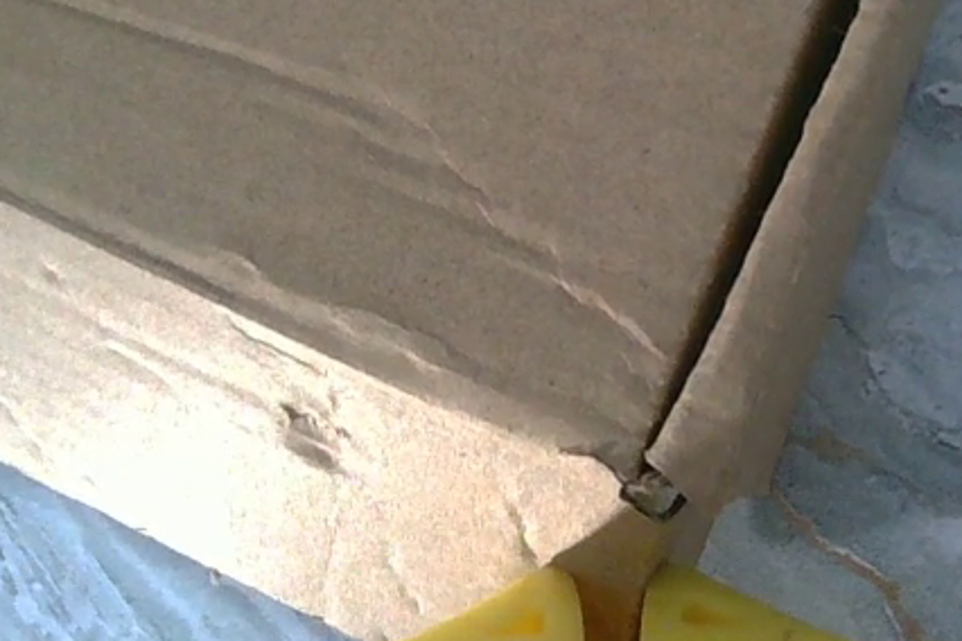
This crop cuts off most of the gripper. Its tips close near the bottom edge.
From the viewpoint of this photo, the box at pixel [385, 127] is 104 millimeters away.
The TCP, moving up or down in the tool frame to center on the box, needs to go 45 millimeters up.
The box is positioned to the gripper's left.
